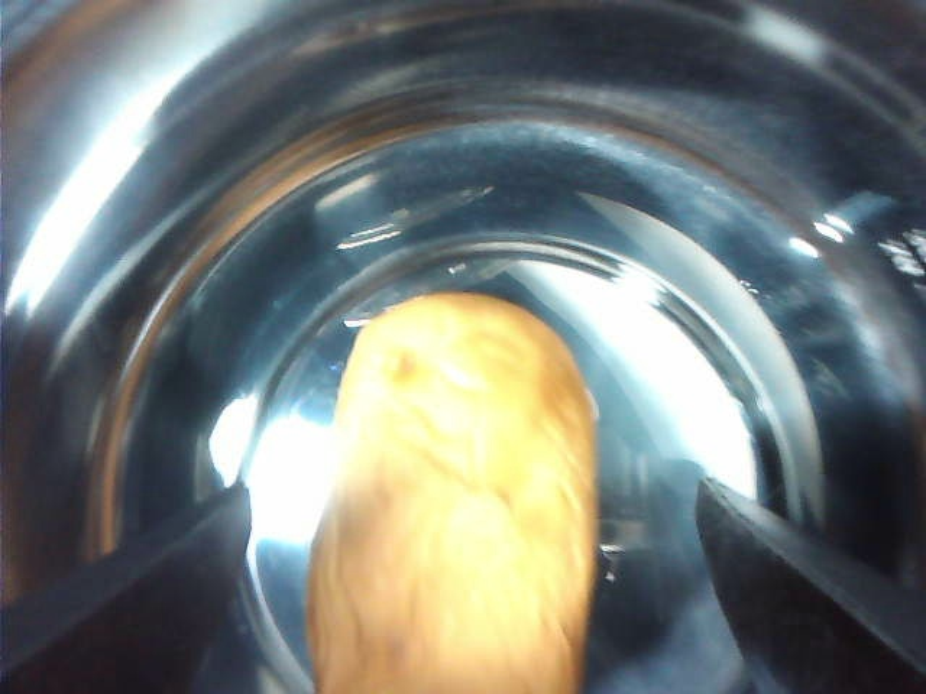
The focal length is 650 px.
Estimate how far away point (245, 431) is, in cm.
16.4
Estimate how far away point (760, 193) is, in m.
0.126
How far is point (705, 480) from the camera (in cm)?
12.7
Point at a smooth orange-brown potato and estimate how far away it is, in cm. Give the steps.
Position in the image: (452, 571)
Edges: (333, 493), (595, 493)
Apparent size = 595 − 333 = 262 px
Actual size ≈ 4.2 cm
Depth = focal length × actual size ÷ apparent size = 650 × 4.2 ÷ 262 = 10.4 cm
